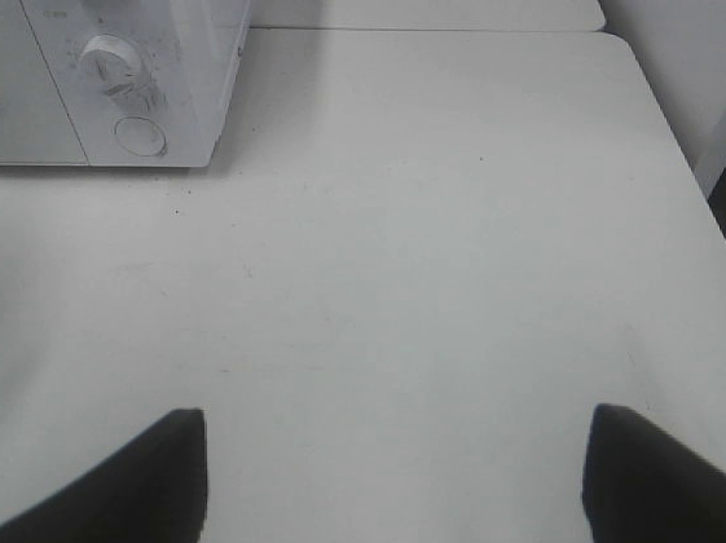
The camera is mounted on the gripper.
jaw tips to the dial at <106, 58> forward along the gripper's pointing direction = 0.349 meters.
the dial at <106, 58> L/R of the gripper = Left.
